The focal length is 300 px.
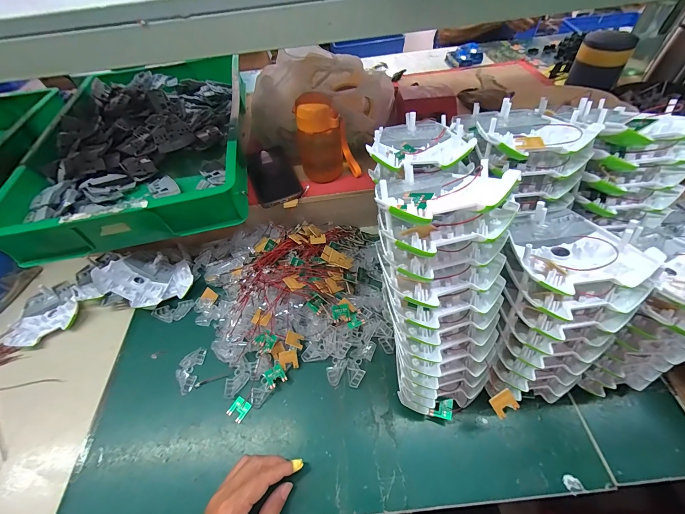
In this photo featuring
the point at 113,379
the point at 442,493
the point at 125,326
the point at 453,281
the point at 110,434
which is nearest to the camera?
the point at 453,281

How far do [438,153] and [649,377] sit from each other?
0.364 m

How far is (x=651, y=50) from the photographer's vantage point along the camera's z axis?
2.285 feet

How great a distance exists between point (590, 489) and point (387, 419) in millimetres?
226

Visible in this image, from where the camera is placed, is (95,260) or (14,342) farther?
(95,260)

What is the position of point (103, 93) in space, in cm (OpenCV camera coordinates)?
(-52.9, -36.1, 66.2)

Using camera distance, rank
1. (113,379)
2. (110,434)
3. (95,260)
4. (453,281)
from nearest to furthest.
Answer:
(453,281) → (110,434) → (113,379) → (95,260)

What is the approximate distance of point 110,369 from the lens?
45.3 centimetres

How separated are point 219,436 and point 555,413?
427 millimetres

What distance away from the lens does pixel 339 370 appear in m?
0.423

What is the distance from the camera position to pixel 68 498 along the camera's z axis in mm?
359

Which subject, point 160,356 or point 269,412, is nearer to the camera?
point 269,412

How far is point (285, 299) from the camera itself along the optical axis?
458 mm

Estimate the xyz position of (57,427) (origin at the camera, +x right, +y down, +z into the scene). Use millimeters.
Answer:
(-389, 233, 409)

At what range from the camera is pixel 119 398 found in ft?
1.381

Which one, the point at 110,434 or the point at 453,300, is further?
the point at 110,434

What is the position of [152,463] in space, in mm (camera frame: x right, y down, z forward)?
(-238, 258, 374)

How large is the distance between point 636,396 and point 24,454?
791 millimetres

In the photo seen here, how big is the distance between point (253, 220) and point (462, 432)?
456mm

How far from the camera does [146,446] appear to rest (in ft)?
1.255

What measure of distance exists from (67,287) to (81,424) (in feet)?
0.845

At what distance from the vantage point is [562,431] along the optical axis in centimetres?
36.2

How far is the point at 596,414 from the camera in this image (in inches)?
14.63
